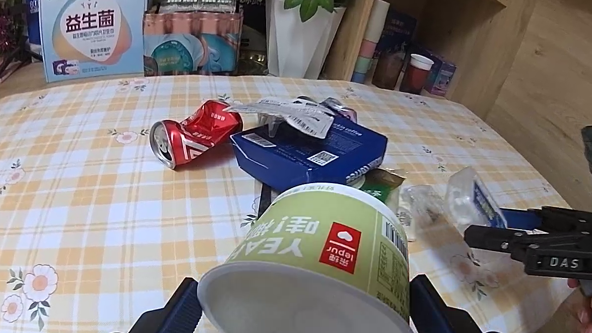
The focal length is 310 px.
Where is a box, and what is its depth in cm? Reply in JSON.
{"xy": [91, 20], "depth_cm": 45.1}
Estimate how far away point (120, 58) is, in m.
0.538
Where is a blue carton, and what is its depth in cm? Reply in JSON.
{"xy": [293, 159], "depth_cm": 29.5}
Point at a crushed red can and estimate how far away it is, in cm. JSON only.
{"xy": [176, 143], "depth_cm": 29.1}
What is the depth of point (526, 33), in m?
0.636
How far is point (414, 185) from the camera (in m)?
0.401
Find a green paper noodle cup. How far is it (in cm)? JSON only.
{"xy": [309, 326], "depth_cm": 11.4}
